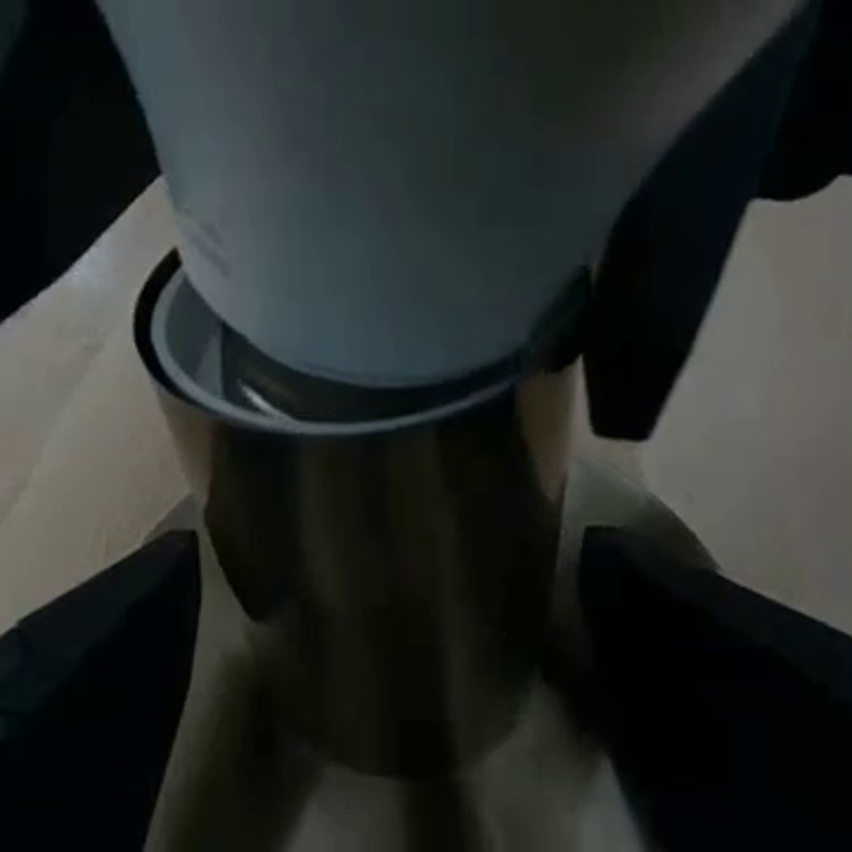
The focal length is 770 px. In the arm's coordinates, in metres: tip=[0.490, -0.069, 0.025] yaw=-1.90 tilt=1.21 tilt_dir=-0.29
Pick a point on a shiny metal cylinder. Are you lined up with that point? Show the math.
Shiny metal cylinder: at (365, 590)
Where the gripper would land if lowered vertically: (400, 664)
Offset right in the picture ≈ -0.004 m
Offset up in the picture ≈ -0.016 m, after correcting for the viewing angle (in raw pixels, the point is above the landing spot)
Picture right, in the arm's axes = (cos(yaw), sin(yaw)) = (cos(-1.90), sin(-1.90)) = (-0.323, -0.946)
Picture up, in the arm's axes = (-sin(yaw), cos(yaw)) = (0.946, -0.323)
Move = offset right × picture right + offset up × picture up = -0.004 × (-0.323, -0.946) + (-0.016) × (0.946, -0.323) = (-0.014, 0.009) m
Target = tip + move = (0.490, -0.069) + (-0.014, 0.009) = (0.476, -0.060) m
Distance to move = √((-0.014)² + 0.009²) = 0.017 m
Lined up (within 0.02 m)? 0.017 < 0.02, so yes
